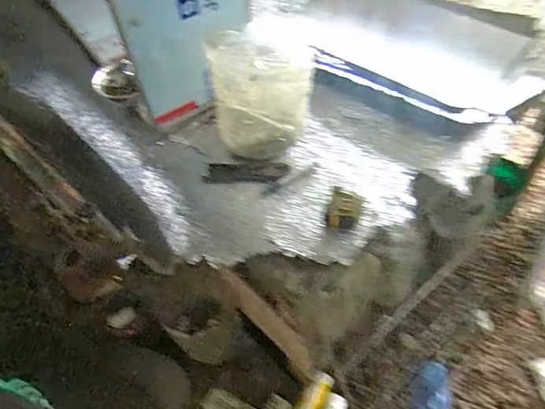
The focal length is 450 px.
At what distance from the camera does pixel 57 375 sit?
1158 mm

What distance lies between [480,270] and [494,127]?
0.966 metres

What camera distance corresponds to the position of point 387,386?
1488mm

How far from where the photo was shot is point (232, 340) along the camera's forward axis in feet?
3.818

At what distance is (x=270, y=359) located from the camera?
116.9 centimetres

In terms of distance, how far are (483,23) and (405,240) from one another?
0.597 meters

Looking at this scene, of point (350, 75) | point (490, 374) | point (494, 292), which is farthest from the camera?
point (494, 292)

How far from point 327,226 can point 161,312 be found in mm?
564

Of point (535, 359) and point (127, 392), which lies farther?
point (535, 359)

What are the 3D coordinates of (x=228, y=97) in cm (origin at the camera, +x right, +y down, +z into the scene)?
(-8.0, -19.6, 82.8)

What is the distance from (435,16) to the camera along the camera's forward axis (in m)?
1.197

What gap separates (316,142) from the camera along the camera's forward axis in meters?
0.960

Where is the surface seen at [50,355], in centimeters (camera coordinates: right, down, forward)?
(-57.6, 39.1, 116.6)

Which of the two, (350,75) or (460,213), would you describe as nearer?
(350,75)

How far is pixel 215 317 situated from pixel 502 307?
1.113 meters

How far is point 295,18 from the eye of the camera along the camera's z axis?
1251 millimetres

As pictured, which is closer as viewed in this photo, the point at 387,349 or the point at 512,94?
the point at 512,94

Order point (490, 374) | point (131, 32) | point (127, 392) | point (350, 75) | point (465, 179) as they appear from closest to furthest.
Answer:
1. point (131, 32)
2. point (465, 179)
3. point (350, 75)
4. point (127, 392)
5. point (490, 374)

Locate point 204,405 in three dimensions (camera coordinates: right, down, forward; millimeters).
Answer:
(-170, 502, 1123)

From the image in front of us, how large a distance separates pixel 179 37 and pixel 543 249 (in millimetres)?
1637

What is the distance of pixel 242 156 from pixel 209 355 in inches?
21.82

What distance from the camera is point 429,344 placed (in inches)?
61.29

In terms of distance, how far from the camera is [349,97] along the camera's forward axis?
1.021 meters
